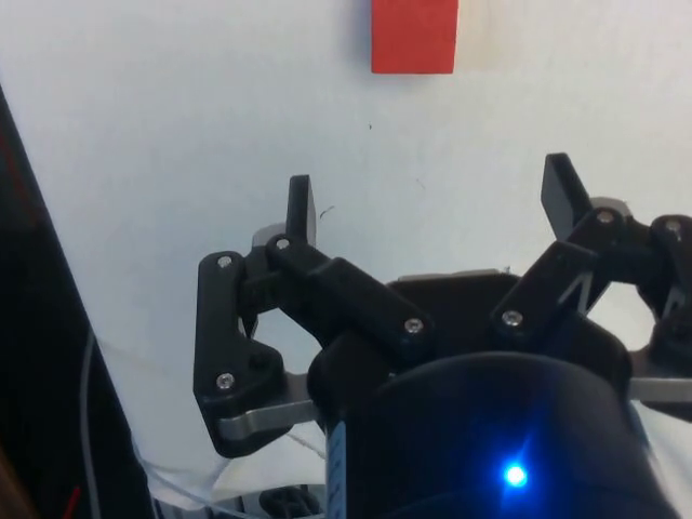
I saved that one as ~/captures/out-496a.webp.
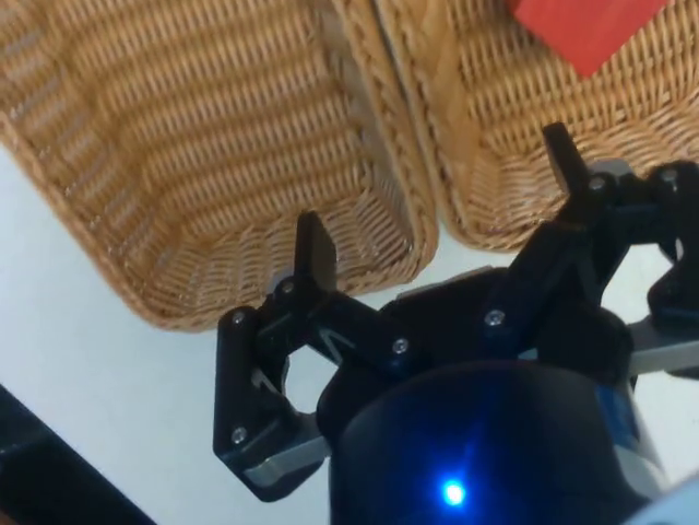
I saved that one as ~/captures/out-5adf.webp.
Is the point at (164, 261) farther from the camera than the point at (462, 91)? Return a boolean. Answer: True
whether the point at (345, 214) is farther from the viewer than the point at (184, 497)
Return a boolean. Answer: False
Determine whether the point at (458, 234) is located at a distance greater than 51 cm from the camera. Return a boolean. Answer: False
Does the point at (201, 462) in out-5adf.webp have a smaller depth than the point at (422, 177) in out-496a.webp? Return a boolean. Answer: False
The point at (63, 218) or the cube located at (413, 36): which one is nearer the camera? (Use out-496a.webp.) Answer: The cube located at (413, 36).
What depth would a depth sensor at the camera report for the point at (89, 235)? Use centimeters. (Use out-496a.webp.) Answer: 55.6 cm.
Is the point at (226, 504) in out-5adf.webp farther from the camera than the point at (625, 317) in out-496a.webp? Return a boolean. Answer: True
